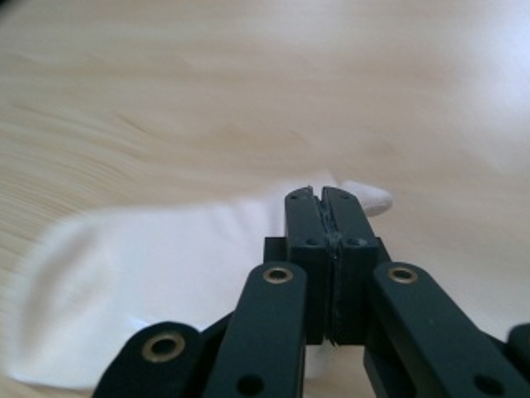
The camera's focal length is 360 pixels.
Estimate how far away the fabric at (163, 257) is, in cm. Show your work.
Real span: about 17.5 cm
Edges: (4, 341), (327, 172)
Span in the image = sqrt((327 - 4)^2 + (341 - 172)^2) = 365 px
Depth = focal length * real span / span in the image = 360 * 17.5 / 365 = 17.3 cm
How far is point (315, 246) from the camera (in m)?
0.08
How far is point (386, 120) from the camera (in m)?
0.19
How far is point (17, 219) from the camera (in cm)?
21.4
